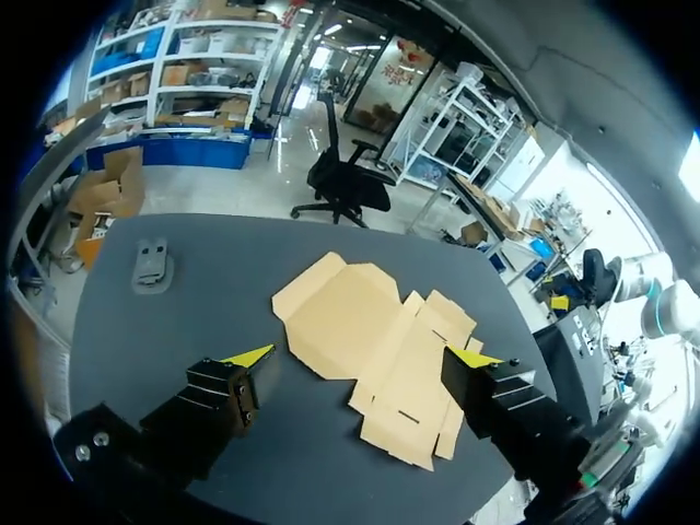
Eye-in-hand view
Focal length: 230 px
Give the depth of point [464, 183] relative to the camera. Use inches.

Roughly 62 in.

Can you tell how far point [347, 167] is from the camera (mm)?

Close to 1308 mm.

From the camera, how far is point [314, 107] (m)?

Somewhere near 4.12 m.

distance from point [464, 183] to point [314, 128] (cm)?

approx 278 cm

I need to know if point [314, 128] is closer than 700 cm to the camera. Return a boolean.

True

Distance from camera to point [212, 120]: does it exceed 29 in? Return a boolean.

True

